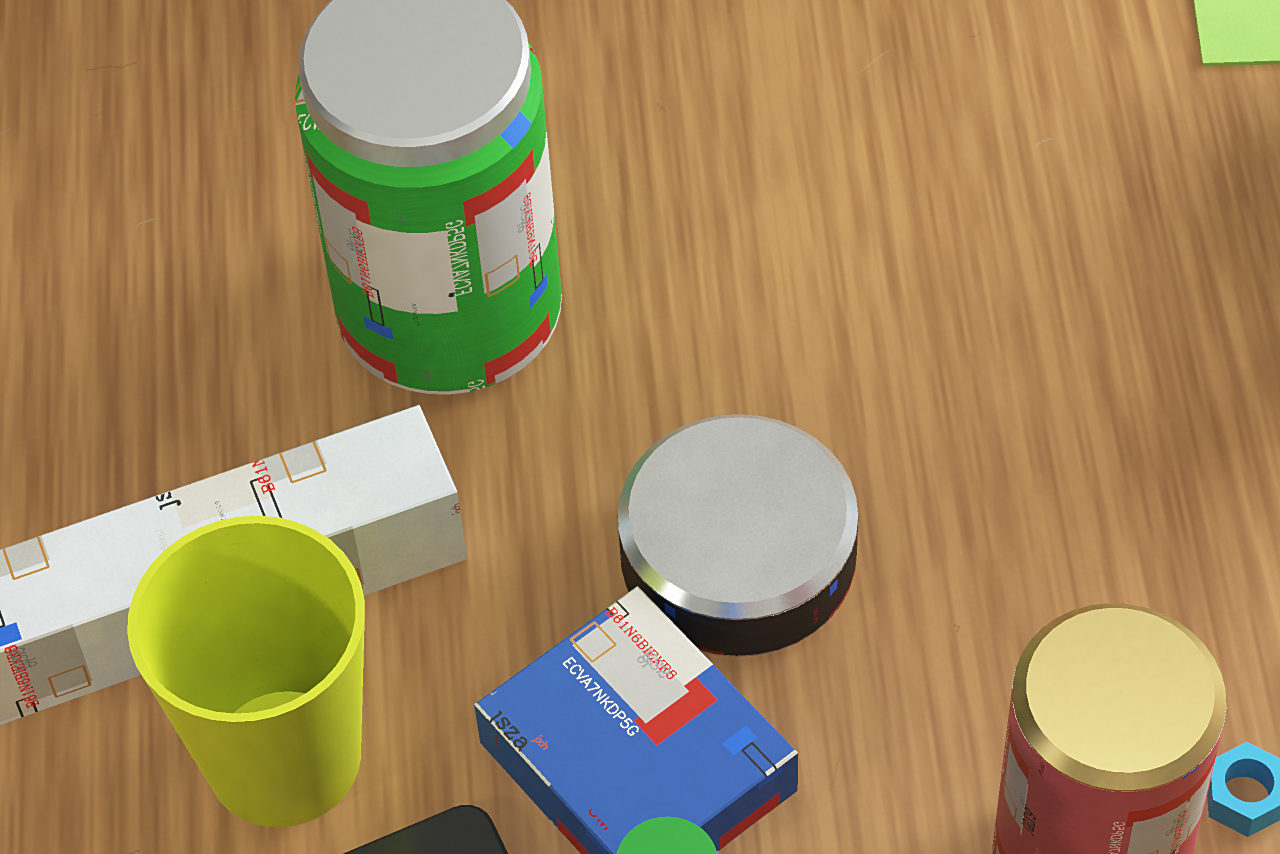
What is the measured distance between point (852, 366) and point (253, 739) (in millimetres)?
294

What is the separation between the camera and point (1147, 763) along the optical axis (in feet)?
3.314

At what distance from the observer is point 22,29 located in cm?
134.7

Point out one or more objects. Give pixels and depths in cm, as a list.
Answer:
- cup (255, 652): 114.9 cm
- jar (431, 188): 112.9 cm

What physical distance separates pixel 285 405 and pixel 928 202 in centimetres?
26.0

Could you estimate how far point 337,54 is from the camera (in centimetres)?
113.6

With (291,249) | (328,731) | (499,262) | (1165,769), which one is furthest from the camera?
(291,249)

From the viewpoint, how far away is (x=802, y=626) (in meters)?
1.165

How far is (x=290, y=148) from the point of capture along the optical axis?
1.308 m

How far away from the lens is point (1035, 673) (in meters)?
1.028

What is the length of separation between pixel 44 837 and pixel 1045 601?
0.362m

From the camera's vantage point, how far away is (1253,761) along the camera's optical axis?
3.713ft

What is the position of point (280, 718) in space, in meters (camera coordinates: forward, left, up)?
(1.059, 0.115, -0.093)

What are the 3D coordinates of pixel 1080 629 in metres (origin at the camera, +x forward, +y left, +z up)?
(1.037, -0.138, -0.063)

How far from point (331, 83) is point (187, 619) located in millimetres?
188

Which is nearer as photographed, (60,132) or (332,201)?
(332,201)

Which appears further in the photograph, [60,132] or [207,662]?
[60,132]

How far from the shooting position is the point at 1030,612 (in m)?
1.181
